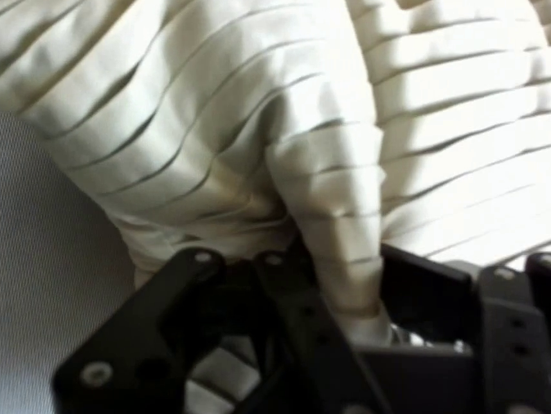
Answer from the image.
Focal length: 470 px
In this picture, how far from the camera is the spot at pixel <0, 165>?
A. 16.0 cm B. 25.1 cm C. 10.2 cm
B. 25.1 cm
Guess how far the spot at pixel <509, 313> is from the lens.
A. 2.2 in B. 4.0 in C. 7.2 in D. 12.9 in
B. 4.0 in
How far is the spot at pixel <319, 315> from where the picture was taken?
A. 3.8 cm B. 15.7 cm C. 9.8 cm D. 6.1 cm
C. 9.8 cm
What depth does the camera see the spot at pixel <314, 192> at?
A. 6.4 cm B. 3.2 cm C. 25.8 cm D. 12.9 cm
D. 12.9 cm
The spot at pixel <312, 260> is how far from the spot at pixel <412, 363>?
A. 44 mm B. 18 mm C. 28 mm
A. 44 mm
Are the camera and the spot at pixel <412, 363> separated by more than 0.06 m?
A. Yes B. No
A. Yes
